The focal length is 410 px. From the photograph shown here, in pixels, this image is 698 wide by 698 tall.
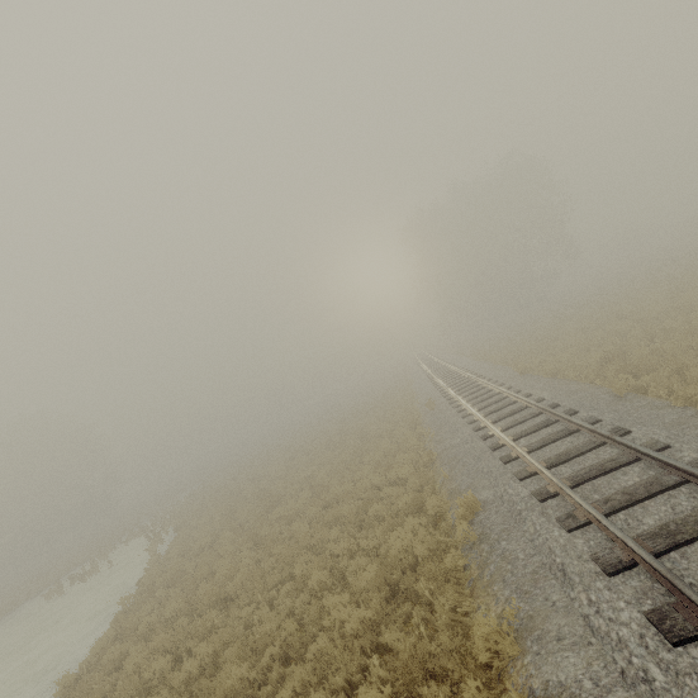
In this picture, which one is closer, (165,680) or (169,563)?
(165,680)

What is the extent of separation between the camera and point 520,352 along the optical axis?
26630 mm

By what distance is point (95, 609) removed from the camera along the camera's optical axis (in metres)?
19.2

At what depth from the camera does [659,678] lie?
13.3 feet

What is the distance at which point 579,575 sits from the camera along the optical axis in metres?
5.75

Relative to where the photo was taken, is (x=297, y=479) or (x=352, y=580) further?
(x=297, y=479)

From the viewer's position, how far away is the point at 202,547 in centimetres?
1844

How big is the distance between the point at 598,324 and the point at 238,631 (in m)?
23.3

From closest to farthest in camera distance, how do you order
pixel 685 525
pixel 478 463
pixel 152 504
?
pixel 685 525 < pixel 478 463 < pixel 152 504

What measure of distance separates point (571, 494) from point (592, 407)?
201 inches

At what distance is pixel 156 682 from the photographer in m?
8.86

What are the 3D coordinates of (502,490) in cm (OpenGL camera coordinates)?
(340, -316, -927)

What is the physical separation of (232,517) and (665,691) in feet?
65.4

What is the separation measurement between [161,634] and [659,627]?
11.1 metres

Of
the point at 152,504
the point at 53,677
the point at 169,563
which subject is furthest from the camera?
the point at 152,504

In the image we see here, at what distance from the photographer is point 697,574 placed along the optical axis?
16.1 ft

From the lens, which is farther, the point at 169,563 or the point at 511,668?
the point at 169,563
